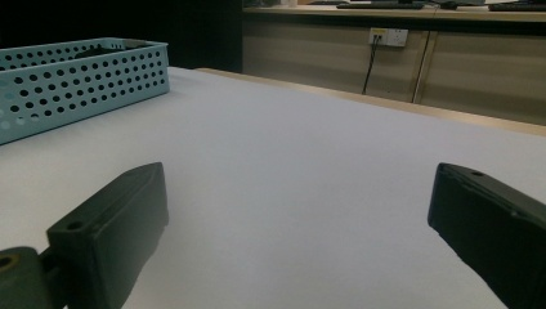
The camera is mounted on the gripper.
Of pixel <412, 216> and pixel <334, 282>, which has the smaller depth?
Pixel <334, 282>

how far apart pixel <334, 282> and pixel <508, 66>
145.5 cm

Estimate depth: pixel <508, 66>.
117.5 cm

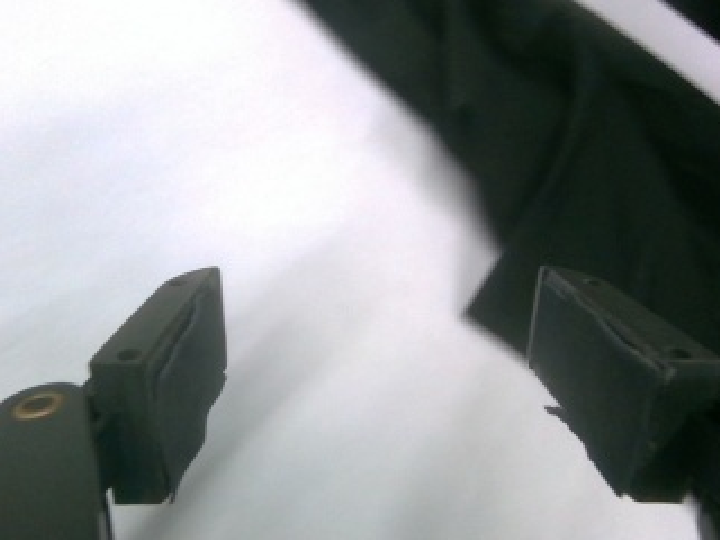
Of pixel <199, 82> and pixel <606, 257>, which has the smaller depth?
Pixel <199, 82>

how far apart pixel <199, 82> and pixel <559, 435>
18.8 cm

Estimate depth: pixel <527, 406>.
17.4 cm

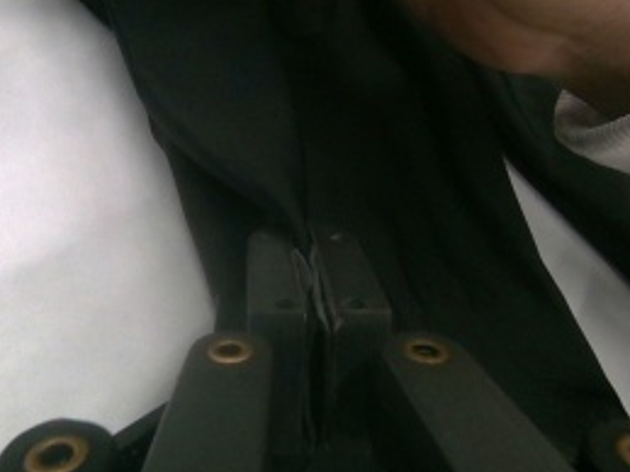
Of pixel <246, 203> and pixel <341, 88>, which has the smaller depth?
Pixel <246, 203>

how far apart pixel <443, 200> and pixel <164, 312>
11.6 cm

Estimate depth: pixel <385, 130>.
19.4 cm

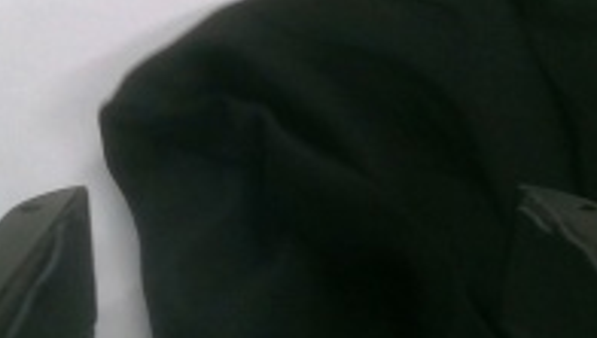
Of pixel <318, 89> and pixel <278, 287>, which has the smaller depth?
Pixel <278, 287>

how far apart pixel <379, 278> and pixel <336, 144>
3.5 cm

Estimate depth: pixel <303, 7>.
18.3 cm

